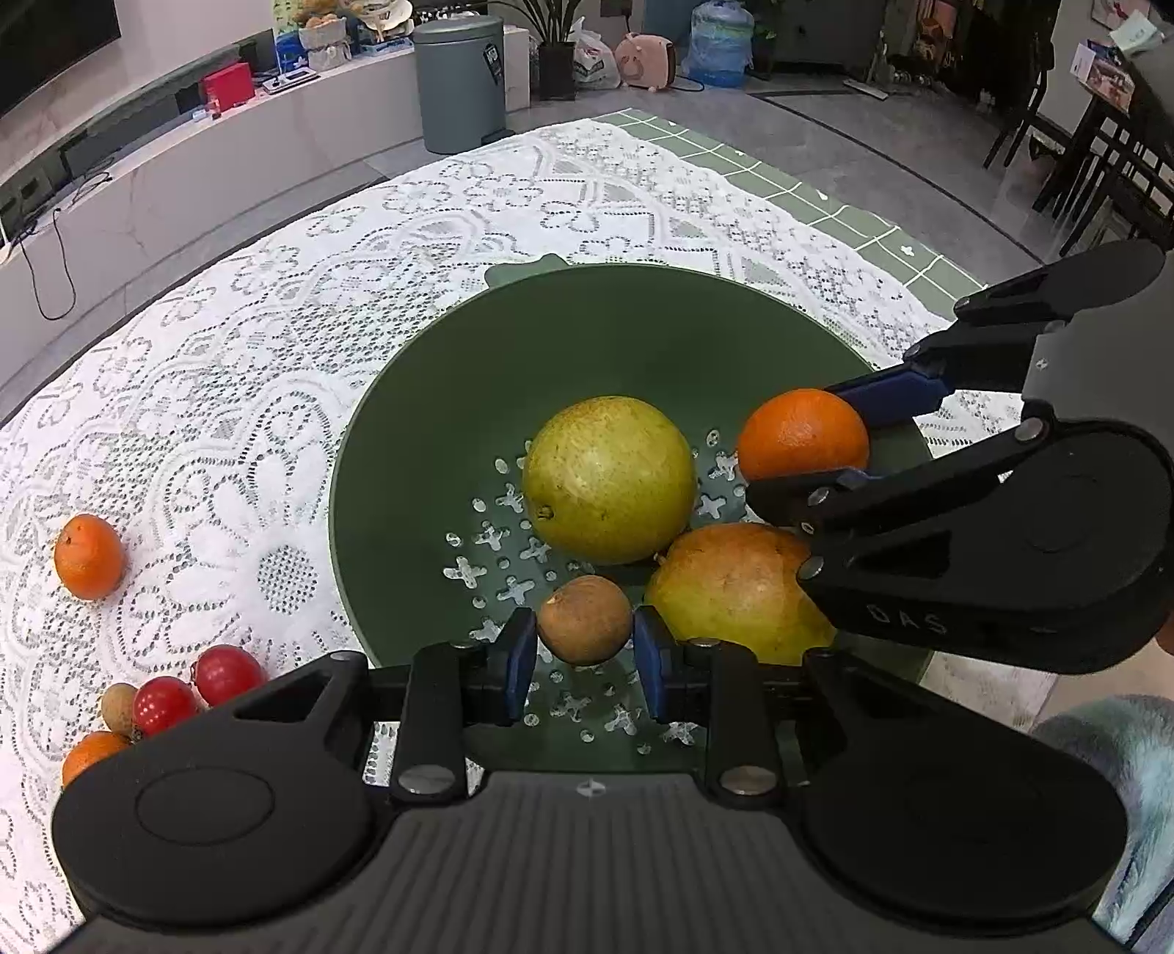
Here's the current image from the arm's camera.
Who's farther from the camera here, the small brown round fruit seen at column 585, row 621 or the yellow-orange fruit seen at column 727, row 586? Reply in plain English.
Of the small brown round fruit seen at column 585, row 621 and the yellow-orange fruit seen at column 727, row 586, the more distant from the viewpoint is the yellow-orange fruit.

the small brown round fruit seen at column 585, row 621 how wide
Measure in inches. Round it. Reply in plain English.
The small brown round fruit seen at column 585, row 621 measures 1 in across.

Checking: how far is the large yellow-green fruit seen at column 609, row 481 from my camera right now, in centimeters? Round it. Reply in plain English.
The depth of the large yellow-green fruit seen at column 609, row 481 is 18 cm.

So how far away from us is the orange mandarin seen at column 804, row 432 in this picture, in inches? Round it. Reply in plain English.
Looking through the camera, the orange mandarin seen at column 804, row 432 is about 7 in away.

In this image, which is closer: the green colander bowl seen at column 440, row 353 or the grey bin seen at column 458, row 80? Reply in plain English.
Between the green colander bowl seen at column 440, row 353 and the grey bin seen at column 458, row 80, the one closer to the camera is the green colander bowl.

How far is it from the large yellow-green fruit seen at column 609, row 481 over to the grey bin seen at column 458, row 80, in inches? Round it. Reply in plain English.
The distance of the large yellow-green fruit seen at column 609, row 481 from the grey bin seen at column 458, row 80 is about 58 in.

